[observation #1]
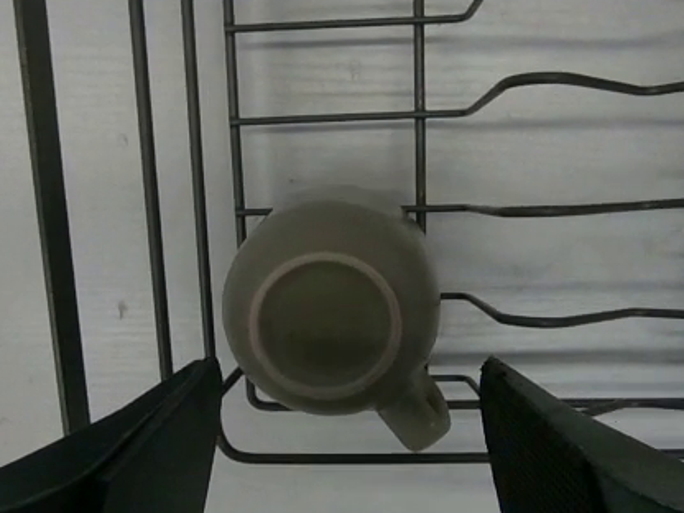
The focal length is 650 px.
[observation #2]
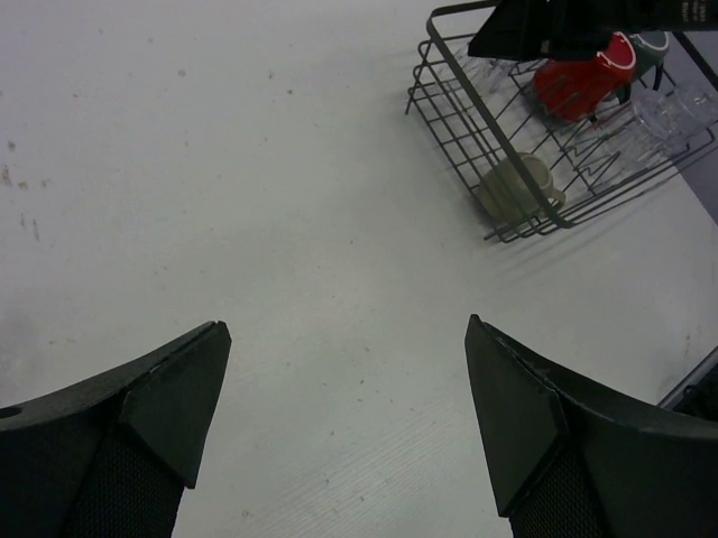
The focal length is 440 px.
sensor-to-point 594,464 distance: 0.078 meters.
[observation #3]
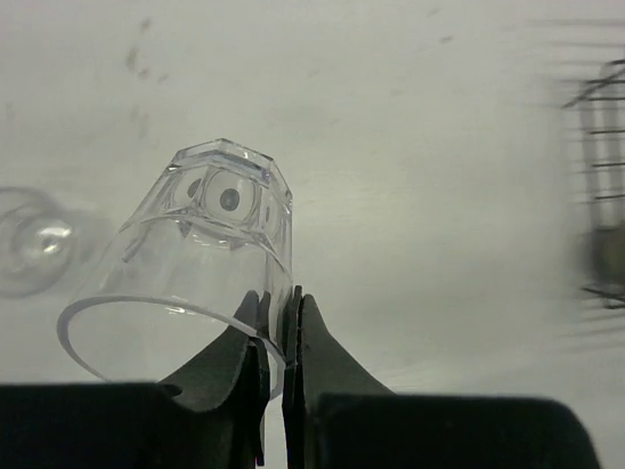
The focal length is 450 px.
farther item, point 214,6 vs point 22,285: Point 214,6.
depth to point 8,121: 0.320 meters.
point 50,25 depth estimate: 0.332 meters.
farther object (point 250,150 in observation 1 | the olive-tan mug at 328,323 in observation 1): Point 250,150 in observation 1.
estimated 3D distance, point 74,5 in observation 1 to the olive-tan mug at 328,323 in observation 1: 0.157 meters.
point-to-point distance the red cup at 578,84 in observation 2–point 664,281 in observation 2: 0.279 meters.
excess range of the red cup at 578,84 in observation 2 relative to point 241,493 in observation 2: 0.204 meters.
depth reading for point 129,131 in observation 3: 0.342 meters.
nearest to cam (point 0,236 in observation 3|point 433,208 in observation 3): Point 0,236 in observation 3.
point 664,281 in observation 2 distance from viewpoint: 0.568 meters.
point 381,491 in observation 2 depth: 0.360 meters.
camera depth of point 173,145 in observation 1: 0.242 meters.
